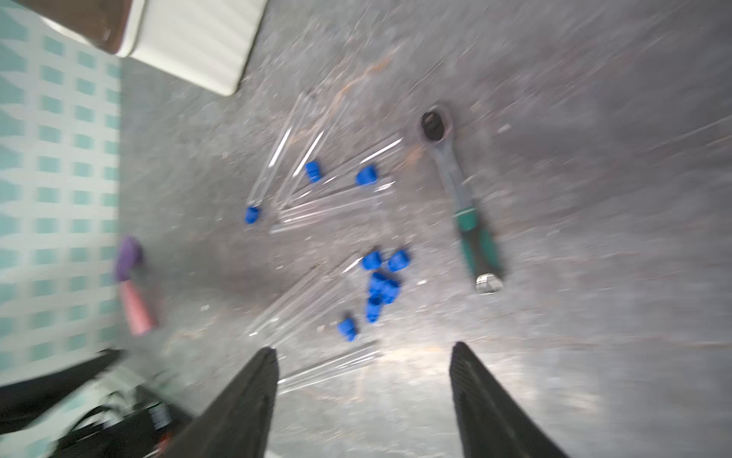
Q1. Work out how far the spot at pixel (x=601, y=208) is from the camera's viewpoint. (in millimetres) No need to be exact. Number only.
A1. 185

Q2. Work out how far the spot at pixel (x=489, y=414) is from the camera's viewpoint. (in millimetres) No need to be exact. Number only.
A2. 64

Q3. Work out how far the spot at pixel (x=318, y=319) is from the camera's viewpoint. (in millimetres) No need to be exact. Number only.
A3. 300

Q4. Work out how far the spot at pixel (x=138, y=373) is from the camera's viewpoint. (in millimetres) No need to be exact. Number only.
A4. 496

